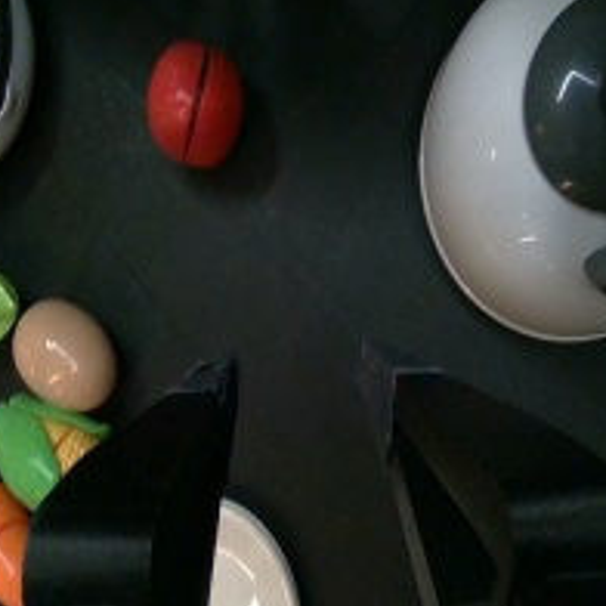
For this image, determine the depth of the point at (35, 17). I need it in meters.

roughly 0.295 m

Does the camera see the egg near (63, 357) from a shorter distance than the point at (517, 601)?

nope

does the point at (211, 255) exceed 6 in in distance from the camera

yep

